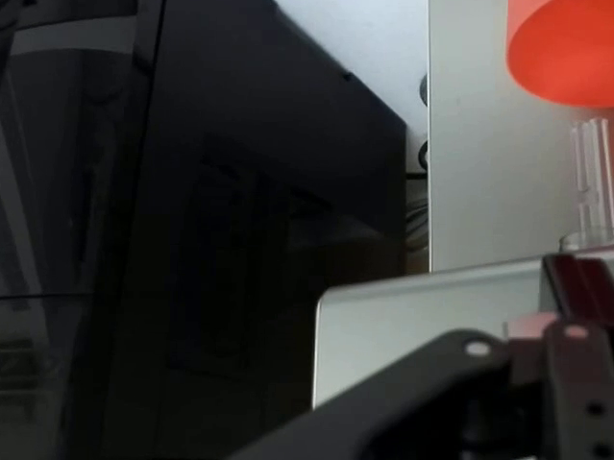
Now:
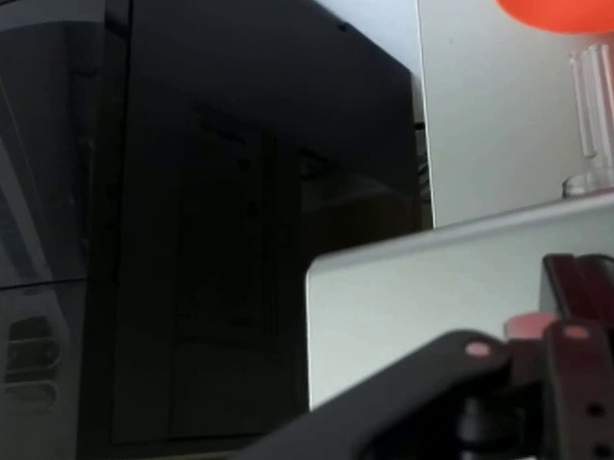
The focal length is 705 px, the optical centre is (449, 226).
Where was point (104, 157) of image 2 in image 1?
[118, 179]
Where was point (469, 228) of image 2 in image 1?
[472, 272]
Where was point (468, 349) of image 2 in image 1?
on the gripper
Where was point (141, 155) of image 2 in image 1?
[153, 181]
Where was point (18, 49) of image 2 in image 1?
[45, 71]
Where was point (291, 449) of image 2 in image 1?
on the gripper
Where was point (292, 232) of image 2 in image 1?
[284, 267]
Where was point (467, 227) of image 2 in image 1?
[470, 271]
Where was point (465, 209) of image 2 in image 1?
[462, 257]
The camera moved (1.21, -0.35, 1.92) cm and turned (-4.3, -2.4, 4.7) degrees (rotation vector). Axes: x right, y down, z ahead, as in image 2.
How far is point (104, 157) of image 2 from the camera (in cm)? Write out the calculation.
Match in image 1: (118, 179)
Lens distortion: small
With the camera's turn undone = (118, 179) rotated by (4.3, 2.4, -4.7) degrees = (147, 153)
Parallax in x = 147 - 104 = 43 px
Pixels from centre = 147 - 449 = -302 px
Depth = (focal length * move right - pixels from centre * move ahead) / parallax = (705 * 1.21 - (-302) * 1.92) / 43 = (853.05 - (-579.84)) / 43 = 1432.89 / 43 = 33.3 cm
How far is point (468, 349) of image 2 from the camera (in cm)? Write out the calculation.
Match in image 1: it moves with the camera, so can't triangulate
Estimated depth: about 11.9 cm
